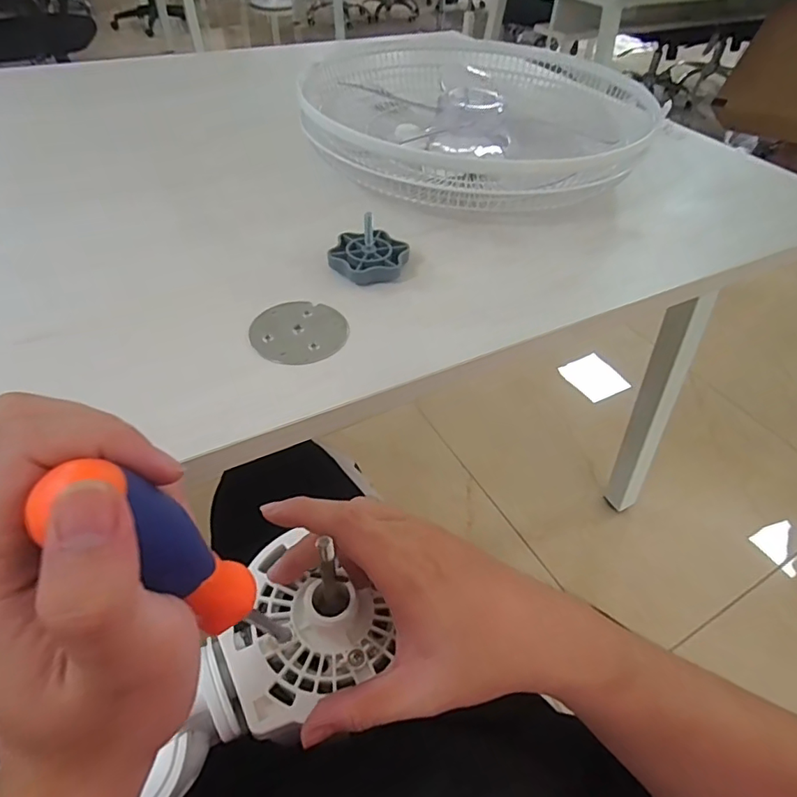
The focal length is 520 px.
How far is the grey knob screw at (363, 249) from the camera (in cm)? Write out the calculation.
Opposite edges: (343, 232), (397, 279)
Actual size: about 6.7 cm
Size in the image = sqrt((397 - 343)^2 + (279 - 232)^2) = 72 px
Depth = focal length * actual size / size in the image = 520 * 6.7 / 72 = 48.4 cm
